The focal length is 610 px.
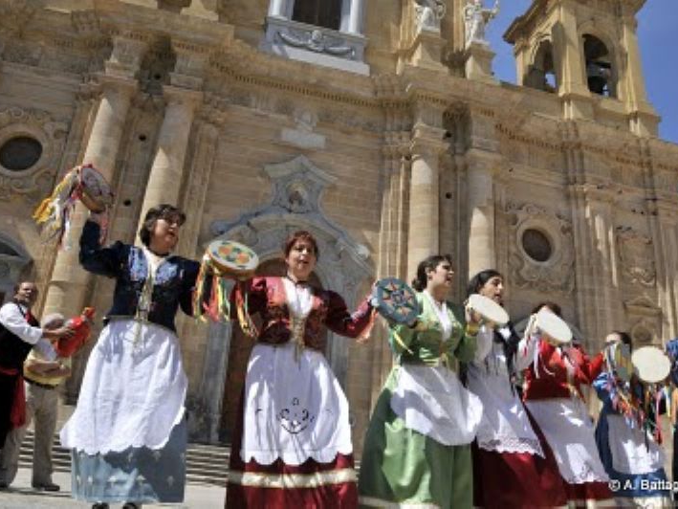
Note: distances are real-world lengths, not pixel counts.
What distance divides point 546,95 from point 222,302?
14698mm

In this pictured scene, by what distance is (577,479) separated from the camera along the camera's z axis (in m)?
4.47

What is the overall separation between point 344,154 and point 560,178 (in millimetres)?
5525

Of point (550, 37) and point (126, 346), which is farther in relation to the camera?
point (550, 37)

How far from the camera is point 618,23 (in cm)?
1827

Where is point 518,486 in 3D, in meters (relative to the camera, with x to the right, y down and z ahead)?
(1.17, 1.51, 3.98)

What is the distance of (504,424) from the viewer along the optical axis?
4190mm

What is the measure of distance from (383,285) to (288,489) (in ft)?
4.60

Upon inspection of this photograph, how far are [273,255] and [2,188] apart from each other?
17.4 feet

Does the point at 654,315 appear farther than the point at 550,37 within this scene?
No

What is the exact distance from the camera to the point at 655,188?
1546 cm

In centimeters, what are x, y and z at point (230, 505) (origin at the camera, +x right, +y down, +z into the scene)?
(-60, 140, 339)

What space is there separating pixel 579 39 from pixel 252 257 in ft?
54.3

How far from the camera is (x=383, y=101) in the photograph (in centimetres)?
1410

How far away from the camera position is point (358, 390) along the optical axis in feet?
38.9

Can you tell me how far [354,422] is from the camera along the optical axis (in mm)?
11473

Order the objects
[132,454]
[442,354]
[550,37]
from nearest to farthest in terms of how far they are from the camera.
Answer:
[132,454] → [442,354] → [550,37]

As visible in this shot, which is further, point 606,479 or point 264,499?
point 606,479

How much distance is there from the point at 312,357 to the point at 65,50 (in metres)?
11.7

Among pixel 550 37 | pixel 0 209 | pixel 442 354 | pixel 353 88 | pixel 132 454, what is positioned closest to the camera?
pixel 132 454

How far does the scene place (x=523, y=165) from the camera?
14875 millimetres

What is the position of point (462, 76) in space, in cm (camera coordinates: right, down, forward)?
(310, -449, 1539)

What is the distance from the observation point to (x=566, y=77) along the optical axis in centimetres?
1639
